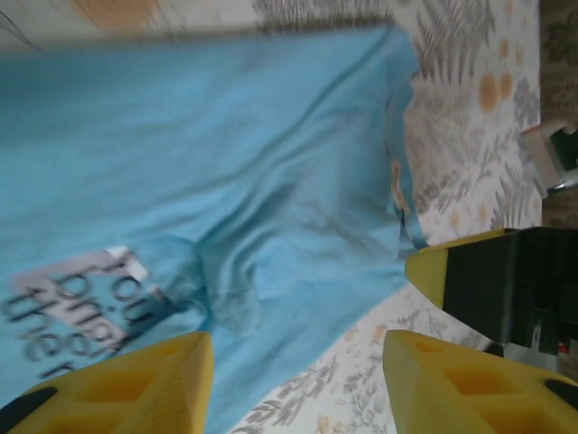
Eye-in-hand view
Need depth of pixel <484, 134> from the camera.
38.1 cm
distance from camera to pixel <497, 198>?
41.7 cm
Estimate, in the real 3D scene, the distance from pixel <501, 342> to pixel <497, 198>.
28.5 cm
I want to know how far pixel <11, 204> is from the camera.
14.9 cm
